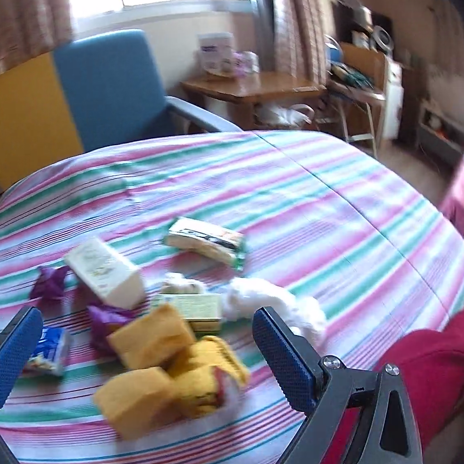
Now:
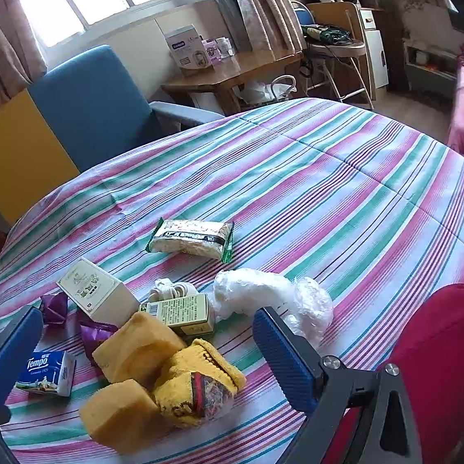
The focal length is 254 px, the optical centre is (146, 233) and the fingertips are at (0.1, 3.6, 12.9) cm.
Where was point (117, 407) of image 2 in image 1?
[143, 393]
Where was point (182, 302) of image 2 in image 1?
[196, 299]
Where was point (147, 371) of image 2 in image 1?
[160, 360]
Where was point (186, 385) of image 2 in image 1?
[210, 377]
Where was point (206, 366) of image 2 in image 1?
[222, 362]
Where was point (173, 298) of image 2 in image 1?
[187, 294]
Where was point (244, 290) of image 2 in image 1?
[257, 298]
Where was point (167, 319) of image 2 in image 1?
[181, 313]
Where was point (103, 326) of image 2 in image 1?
[114, 309]
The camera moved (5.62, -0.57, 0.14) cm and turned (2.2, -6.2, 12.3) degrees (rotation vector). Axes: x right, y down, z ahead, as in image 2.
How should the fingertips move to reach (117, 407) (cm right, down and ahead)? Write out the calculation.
Same point in image 1: (143, 393)
Lens distortion: too large to triangulate
Estimated depth: about 14.0 cm
Right of the camera: about -2.0 cm
Down from the camera: about 11.7 cm
From the fingertips = (right, down, depth) - fingertips = (-2.0, 11.7, 14.0) - (0.1, 3.6, 12.9) = (-2.1, 8.1, 1.1) cm
If I closed now, would that point be between the fingertips? no
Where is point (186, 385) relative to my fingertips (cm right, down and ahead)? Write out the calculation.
Same point in image 1: (210, 377)
Lens distortion: too large to triangulate
Estimated depth: about 14.6 cm
Right of the camera: about 2.7 cm
Down from the camera: about 10.2 cm
From the fingertips = (right, down, depth) - fingertips = (2.7, 10.2, 14.6) - (0.1, 3.6, 12.9) = (2.6, 6.6, 1.7) cm
If I closed now, would that point be between the fingertips? no
